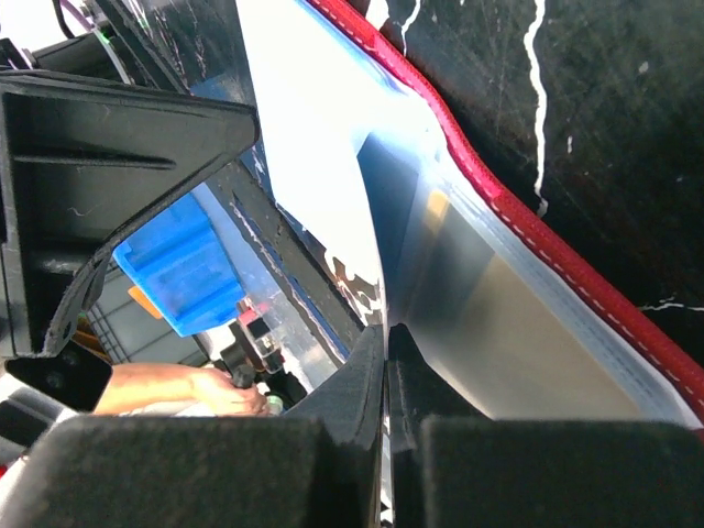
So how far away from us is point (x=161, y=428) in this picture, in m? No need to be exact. 0.03 metres.
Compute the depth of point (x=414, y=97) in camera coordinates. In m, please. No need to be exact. 0.09 metres.
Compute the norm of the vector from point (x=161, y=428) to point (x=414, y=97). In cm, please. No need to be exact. 8 centimetres.
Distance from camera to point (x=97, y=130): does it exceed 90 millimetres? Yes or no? Yes.
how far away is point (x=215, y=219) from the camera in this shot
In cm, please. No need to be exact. 58 centimetres.
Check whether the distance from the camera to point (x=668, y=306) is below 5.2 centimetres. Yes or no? No.
